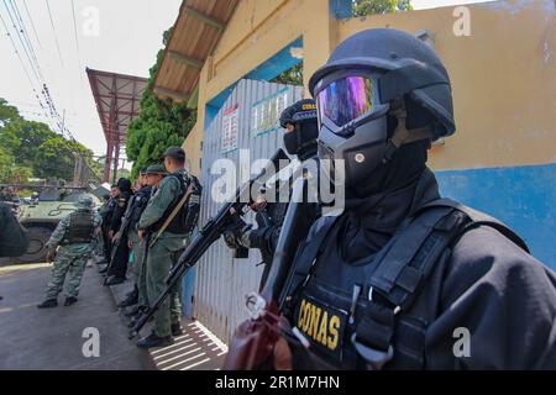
Question: Does the black tactical vest at (373,290) measure less than 860 mm from side to side? Yes or no?
Answer: Yes

